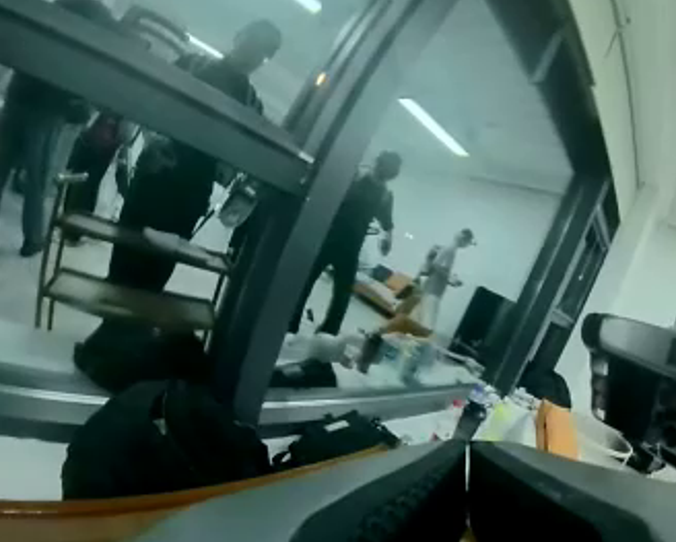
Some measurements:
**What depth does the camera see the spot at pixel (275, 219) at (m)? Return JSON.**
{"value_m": 0.718}

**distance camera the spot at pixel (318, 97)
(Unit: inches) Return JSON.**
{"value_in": 25.3}

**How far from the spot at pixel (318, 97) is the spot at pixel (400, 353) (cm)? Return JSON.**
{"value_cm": 129.0}

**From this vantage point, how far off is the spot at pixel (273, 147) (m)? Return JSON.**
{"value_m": 0.609}

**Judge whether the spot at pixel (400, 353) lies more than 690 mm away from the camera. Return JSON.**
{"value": true}

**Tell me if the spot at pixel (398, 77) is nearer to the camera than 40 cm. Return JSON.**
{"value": false}

